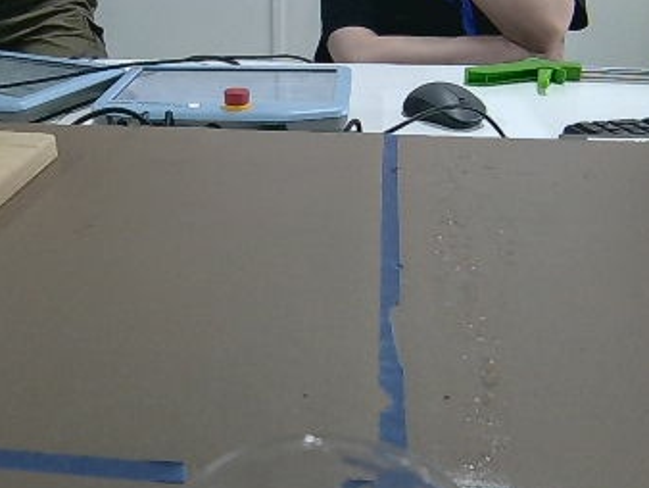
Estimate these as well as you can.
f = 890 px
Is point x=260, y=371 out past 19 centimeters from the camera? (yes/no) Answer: Yes.
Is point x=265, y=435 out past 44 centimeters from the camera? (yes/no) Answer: No.
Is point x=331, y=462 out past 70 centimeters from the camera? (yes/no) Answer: No.
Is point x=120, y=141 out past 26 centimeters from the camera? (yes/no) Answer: Yes.
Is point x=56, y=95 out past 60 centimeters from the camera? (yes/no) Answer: Yes.
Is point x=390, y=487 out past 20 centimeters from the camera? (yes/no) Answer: Yes.
